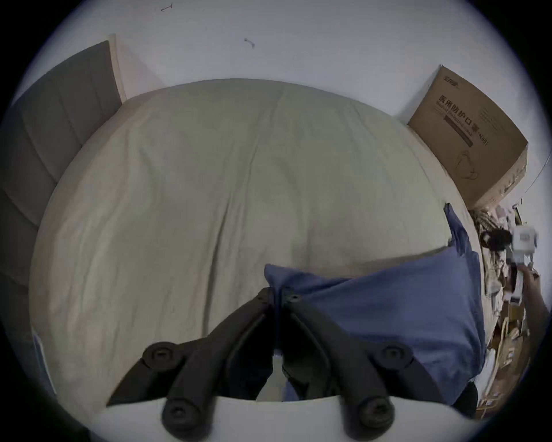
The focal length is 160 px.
So how far away from us is point <172, 320> in this picture? I need it in millimetres. 121 mm or so.
Please estimate how far point <172, 320> lies from point <142, 302>. I need it in millimetres. 41 mm
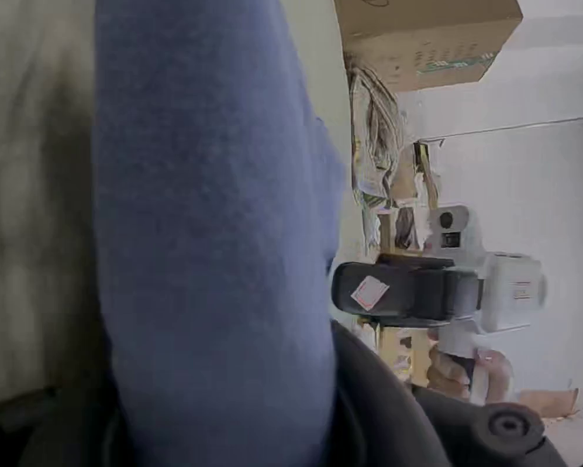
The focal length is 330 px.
So how far away from us is point <393, 171> in this picture? I need it in millimetres. 873 mm or so.
Please estimate how far point <393, 171> lies from point <357, 219>. I need it in millimetres. 293 mm
